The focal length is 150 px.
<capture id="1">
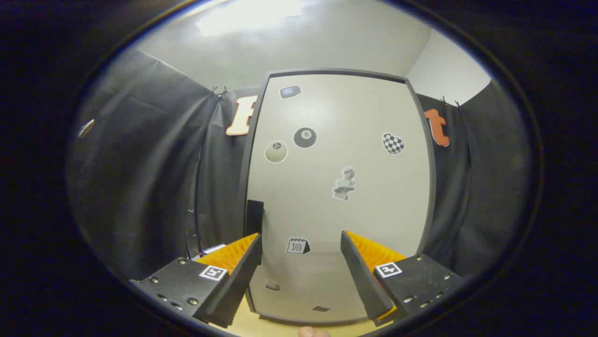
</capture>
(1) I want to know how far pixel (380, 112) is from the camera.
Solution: 23.2 cm
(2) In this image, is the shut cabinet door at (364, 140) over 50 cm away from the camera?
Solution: no
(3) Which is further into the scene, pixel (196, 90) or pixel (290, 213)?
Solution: pixel (196, 90)
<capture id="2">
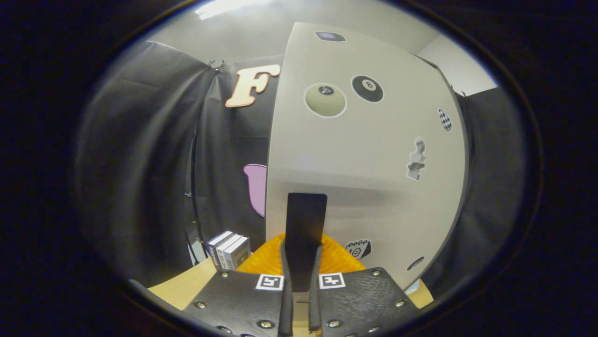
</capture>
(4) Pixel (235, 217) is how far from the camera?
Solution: 71.5 cm
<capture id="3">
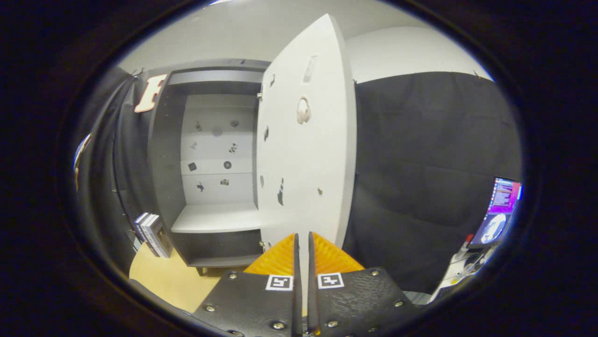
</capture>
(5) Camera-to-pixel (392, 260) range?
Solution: 74.5 cm
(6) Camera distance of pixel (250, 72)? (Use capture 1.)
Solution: 88.5 cm
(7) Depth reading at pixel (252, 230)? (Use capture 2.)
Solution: 70.6 cm
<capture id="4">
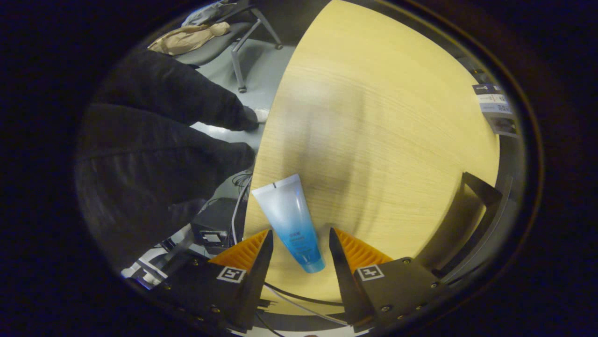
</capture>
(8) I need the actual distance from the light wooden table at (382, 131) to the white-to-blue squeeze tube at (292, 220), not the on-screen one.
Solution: 14.4 cm
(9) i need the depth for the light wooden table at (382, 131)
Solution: 14.7 cm
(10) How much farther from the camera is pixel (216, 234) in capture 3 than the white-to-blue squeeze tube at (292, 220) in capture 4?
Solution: 50.3 cm
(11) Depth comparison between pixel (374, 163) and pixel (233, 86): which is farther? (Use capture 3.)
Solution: pixel (374, 163)
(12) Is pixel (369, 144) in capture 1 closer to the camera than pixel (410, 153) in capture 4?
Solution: no
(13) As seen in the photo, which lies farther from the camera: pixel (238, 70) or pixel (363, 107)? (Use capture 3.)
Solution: pixel (363, 107)
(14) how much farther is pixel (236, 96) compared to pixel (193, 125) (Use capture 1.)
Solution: 12.9 cm
